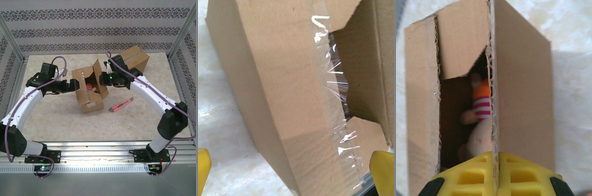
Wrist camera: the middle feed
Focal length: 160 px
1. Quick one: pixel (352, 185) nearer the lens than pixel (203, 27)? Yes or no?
yes
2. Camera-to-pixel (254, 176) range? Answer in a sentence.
In camera coordinates, pixel (254, 176) has a depth of 28.4 cm.
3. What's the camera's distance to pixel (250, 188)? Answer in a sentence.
From the lens, pixel (250, 188) is about 27.7 cm away.
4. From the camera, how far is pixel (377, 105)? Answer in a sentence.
The depth of pixel (377, 105) is 21.5 cm.
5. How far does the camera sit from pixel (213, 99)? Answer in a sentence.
Pixel (213, 99) is at a depth of 25.0 cm.
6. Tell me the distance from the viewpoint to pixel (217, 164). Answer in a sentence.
From the look of it, pixel (217, 164) is 24.9 cm from the camera.
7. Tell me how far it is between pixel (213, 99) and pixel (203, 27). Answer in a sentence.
Taking depth into account, pixel (213, 99) and pixel (203, 27) are 11.4 cm apart.
